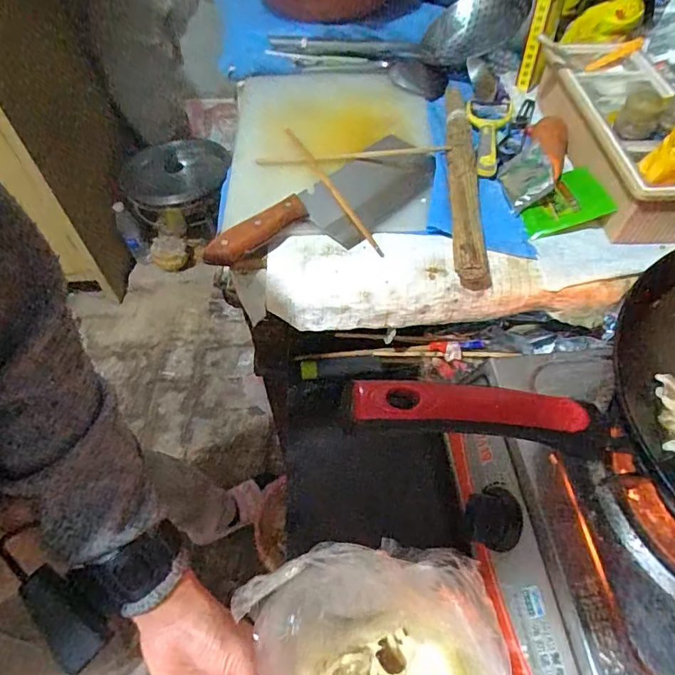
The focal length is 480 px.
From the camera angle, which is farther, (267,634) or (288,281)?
(288,281)

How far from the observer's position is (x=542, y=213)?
0.526 metres

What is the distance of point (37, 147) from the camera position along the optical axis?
5.494ft

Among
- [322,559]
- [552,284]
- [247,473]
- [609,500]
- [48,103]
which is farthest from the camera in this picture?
[48,103]

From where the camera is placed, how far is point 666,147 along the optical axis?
0.482 meters

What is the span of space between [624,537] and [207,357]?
130.4 cm

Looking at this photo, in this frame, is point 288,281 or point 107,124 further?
point 107,124

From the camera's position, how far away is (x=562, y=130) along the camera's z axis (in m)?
0.542

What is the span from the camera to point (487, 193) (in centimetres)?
56.4

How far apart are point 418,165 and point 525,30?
0.265 metres

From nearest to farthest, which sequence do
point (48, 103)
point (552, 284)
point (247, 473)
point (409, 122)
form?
point (552, 284) < point (409, 122) < point (247, 473) < point (48, 103)

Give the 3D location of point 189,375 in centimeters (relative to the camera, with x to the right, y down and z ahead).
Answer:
(-46.7, 12.0, 151.8)

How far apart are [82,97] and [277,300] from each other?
169.9cm

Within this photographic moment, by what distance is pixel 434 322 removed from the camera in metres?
0.523

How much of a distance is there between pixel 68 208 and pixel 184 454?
104.1cm

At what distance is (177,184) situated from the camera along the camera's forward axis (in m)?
1.738

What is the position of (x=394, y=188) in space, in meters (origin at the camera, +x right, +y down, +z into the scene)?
(0.067, -0.176, 0.571)

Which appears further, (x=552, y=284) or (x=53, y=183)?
(x=53, y=183)

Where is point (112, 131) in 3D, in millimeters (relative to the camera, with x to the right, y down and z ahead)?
(-819, -752, 1760)

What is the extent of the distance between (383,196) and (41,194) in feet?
5.337

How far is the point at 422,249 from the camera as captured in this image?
516 millimetres

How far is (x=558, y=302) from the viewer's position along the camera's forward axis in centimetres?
51.9

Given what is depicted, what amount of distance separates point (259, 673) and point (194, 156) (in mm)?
1712
